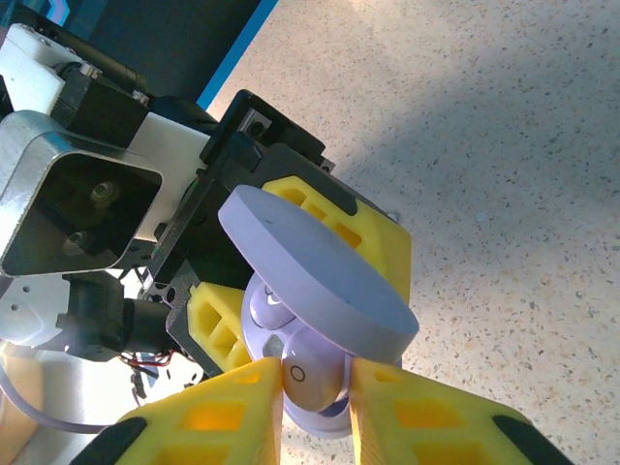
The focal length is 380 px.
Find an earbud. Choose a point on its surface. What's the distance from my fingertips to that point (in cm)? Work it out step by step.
Where the fingertips would meet: pixel (317, 377), depth ≈ 9.3 cm
Earbud: pixel (269, 314), depth ≈ 11.2 cm
Forward = object depth - fingertip depth = 11.2 - 9.3 = 1.9 cm
Right of the fingertips ≈ -1.4 cm
Down from the fingertips ≈ -1.2 cm
Total distance = sqrt(forward^2 + right^2 + down^2) = sqrt(1.9^2 + (-1.4)^2 + (-1.2)^2) = 2.6 cm
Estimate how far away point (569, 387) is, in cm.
22.2
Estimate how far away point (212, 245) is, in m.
0.156
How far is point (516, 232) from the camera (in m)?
0.264
